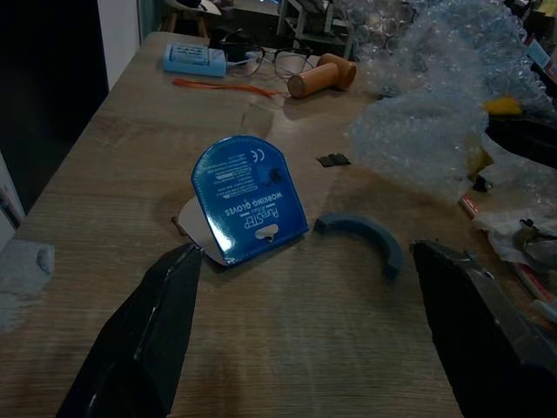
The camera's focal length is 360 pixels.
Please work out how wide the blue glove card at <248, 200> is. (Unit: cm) Looks like 9 centimetres.
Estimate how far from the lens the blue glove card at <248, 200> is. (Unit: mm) Estimated at 235 millimetres.
